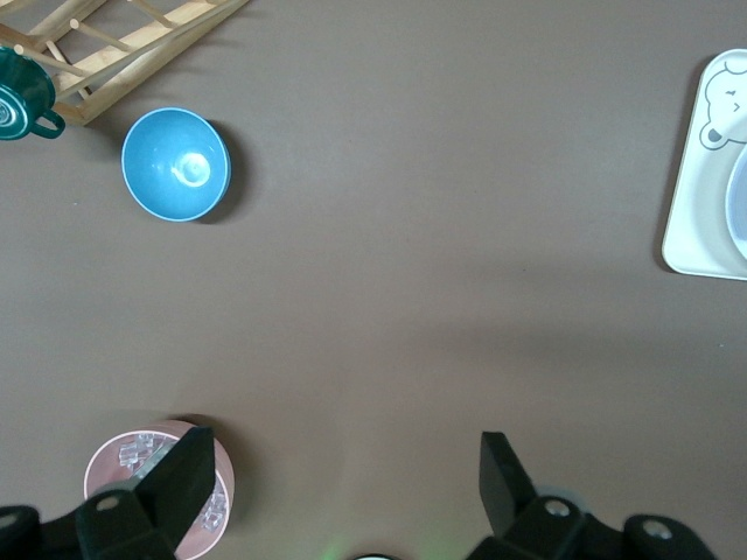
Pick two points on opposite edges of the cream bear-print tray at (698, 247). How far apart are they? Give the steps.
Actual size ≈ 25.0 cm
Opposite edges: (704, 69), (704, 274)
Size in the image = 274 − 69 = 205 px
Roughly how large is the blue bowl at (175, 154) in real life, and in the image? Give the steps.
Actual size ≈ 13.3 cm
Opposite edges: (137, 201), (212, 127)
Size in the image = √((212 − 137)² + (201 − 127)²) = 105 px
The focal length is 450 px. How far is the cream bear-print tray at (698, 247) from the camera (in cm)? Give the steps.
Distance from the camera = focal length × actual size ÷ size in the image = 450 × 25.0 ÷ 205 = 54.9 cm
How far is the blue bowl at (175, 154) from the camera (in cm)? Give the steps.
Distance from the camera = focal length × actual size ÷ size in the image = 450 × 13.3 ÷ 105 = 57.0 cm
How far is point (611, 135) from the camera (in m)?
0.559
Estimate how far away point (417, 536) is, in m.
0.675
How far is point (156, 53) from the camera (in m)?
0.557
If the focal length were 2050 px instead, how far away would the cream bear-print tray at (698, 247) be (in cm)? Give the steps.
Distance from the camera = focal length × actual size ÷ size in the image = 2050 × 25.0 ÷ 205 = 250.0 cm
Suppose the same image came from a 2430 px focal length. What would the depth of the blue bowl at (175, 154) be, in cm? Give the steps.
Distance from the camera = focal length × actual size ÷ size in the image = 2430 × 13.3 ÷ 105 = 307.8 cm
